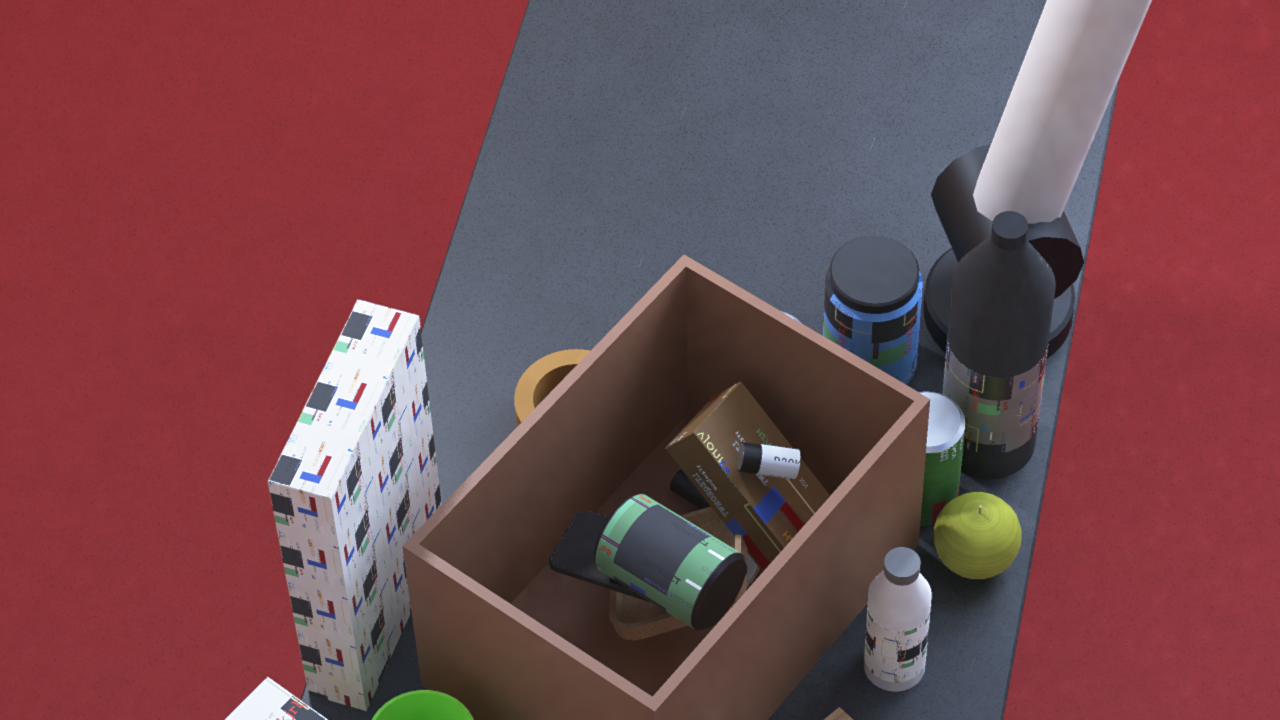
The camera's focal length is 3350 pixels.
Camera-to-bottle at (999,347) range (m)? Round it.
=> about 2.9 metres
How far away does the jar at (875,304) sit from the point where this was shot (m)? Round it.
=> about 3.0 metres
How far is the box at (356,501) from me, looking through this camera (m)? Round it.
=> about 2.7 metres
Depth reading at the can at (669,561) (m)? Round it.
=> about 2.8 metres
Give me the depth of the spot at pixel (283,598). In m, please. Round it.
=> about 4.0 metres
